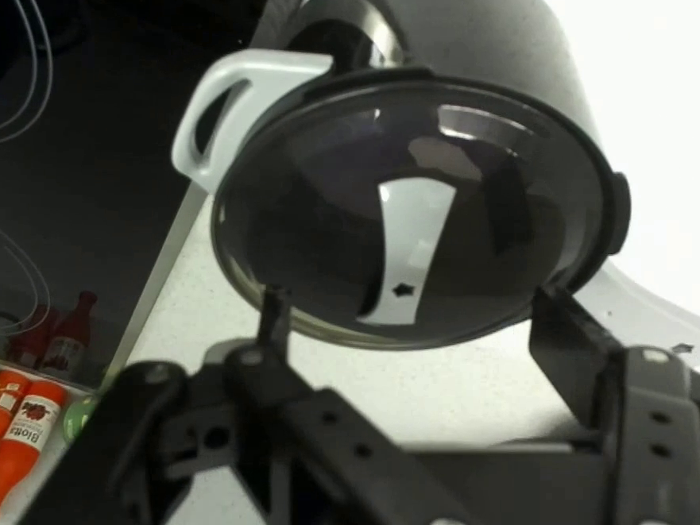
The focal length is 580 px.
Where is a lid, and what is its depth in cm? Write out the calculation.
Position in the image: (412, 196)
Endpoints: (214, 212), (610, 212)
Apparent span = 610 - 214 = 396 px
Real span ≈ 10.2 cm
Depth = focal length · real span / apparent span = 580 · 10.2 / 396 = 14.9 cm
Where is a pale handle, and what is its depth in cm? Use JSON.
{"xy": [264, 73], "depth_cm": 14.4}
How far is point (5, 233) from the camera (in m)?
0.346
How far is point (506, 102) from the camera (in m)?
0.126
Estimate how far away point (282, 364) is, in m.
0.120
